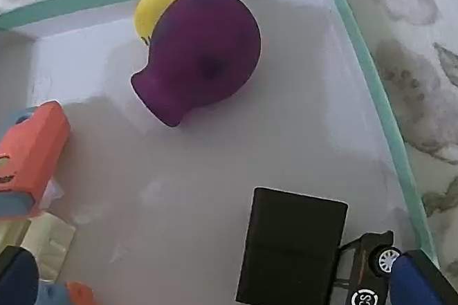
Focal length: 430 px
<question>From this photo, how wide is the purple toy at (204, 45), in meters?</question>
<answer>Approximately 0.068 meters.</answer>
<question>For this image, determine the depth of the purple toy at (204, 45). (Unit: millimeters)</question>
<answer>Maybe 194 millimeters.</answer>
